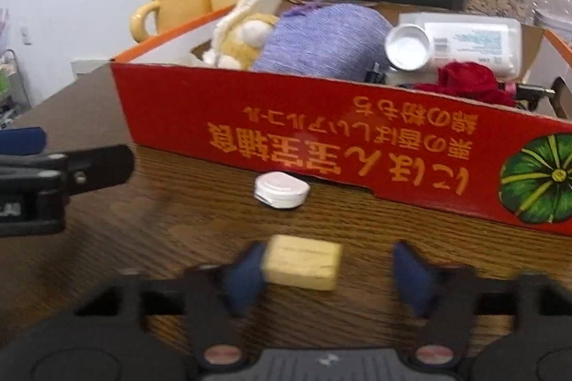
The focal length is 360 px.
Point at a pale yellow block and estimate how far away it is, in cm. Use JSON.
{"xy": [293, 261], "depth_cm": 13.9}
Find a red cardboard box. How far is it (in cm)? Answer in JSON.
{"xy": [543, 172], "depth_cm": 15.6}
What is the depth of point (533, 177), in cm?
15.9
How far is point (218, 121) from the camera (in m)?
0.207
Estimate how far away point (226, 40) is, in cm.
24.4
